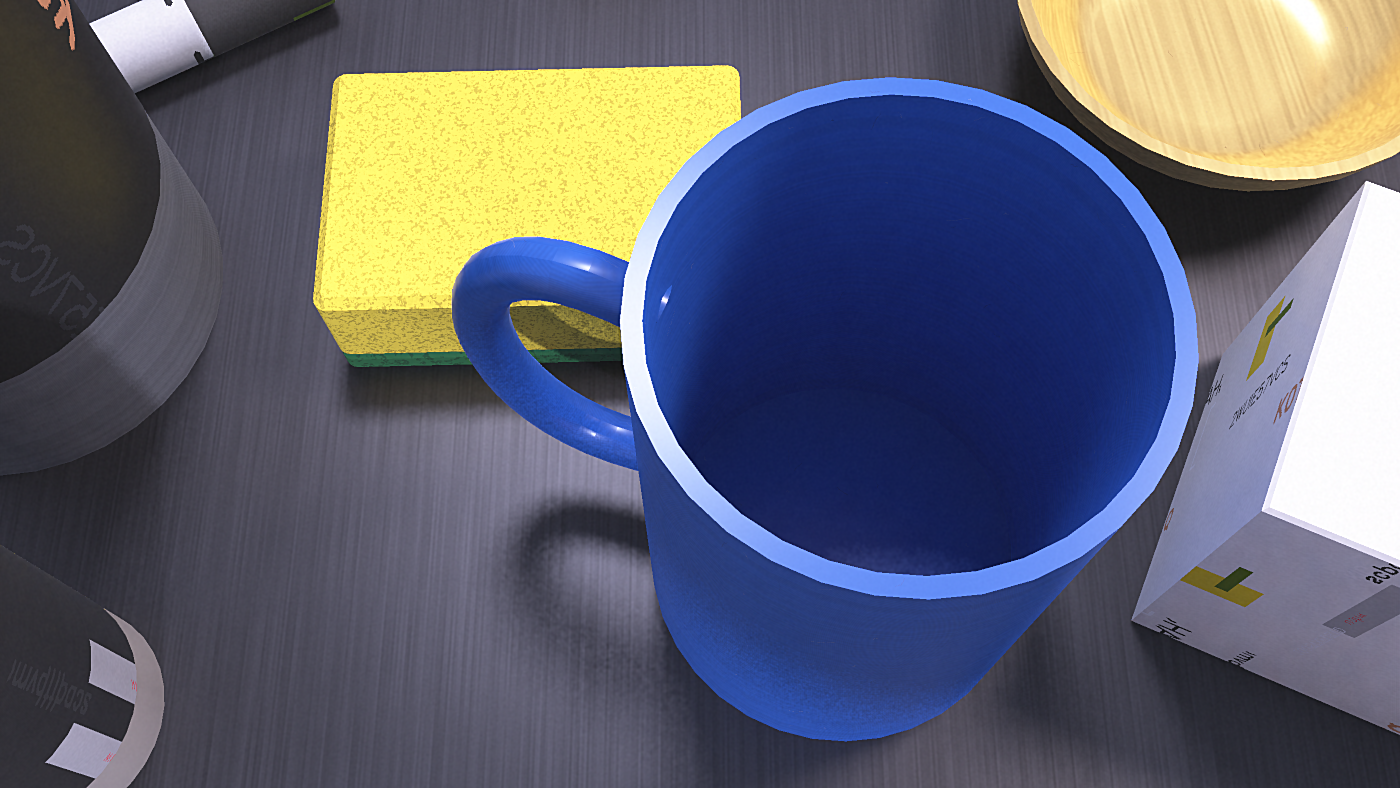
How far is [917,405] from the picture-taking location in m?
0.301

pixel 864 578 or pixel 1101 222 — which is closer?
pixel 864 578

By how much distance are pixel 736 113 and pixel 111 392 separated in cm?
14.4

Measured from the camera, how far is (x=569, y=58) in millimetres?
343

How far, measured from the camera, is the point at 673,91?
0.302m

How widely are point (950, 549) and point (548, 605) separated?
8.5 cm

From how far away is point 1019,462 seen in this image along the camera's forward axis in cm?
27.4

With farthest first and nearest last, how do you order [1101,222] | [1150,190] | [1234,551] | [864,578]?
[1150,190]
[1234,551]
[1101,222]
[864,578]

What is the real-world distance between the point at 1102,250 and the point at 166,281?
190 mm

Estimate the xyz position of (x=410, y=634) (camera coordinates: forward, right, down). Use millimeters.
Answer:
(288, -60, 50)

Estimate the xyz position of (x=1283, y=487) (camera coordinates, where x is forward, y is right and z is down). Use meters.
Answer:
(0.220, 0.092, 0.015)

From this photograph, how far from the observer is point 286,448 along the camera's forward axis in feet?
0.997

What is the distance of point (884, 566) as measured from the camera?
0.289 metres

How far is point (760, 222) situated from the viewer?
227 millimetres

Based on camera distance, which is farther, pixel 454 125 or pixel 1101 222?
pixel 454 125

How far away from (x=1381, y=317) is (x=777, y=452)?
0.120 metres

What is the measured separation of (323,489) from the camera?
30.0cm
